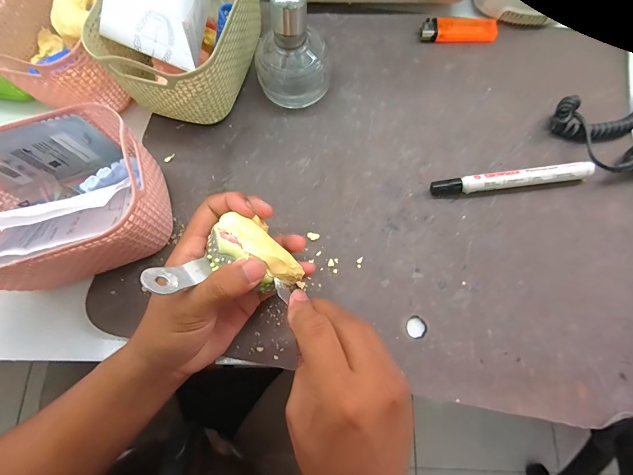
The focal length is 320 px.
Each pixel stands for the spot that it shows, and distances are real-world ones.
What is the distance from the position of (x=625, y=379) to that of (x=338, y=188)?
0.940 ft

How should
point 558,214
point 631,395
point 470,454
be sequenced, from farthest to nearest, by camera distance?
point 470,454
point 558,214
point 631,395

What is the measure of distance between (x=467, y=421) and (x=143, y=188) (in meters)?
1.015

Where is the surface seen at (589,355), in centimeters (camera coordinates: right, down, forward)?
(22.7, 9.8, 26.9)

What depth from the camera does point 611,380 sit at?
26.3 cm

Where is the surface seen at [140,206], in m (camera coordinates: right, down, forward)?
(-0.130, -0.023, 0.236)

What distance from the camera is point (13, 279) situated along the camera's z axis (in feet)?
0.785

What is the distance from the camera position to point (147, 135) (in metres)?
0.332

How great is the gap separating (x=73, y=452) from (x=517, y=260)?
397 mm

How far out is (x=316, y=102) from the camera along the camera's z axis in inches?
13.29

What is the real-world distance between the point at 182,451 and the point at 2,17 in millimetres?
464

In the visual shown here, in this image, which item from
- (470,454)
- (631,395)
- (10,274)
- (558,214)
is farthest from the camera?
(470,454)

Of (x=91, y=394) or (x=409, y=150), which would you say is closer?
(x=91, y=394)

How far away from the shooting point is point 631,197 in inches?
11.90

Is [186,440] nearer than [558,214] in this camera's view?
No

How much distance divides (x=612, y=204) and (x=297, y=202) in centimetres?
29.5

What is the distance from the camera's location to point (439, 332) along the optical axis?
0.908 feet

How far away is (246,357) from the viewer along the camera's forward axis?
0.904ft

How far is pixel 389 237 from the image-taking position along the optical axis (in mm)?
300

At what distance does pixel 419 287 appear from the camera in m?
0.288

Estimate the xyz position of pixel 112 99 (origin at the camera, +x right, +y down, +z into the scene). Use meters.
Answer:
(-0.206, -0.139, 0.323)

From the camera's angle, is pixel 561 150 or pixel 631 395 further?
pixel 561 150

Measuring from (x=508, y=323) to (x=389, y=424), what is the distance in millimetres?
163
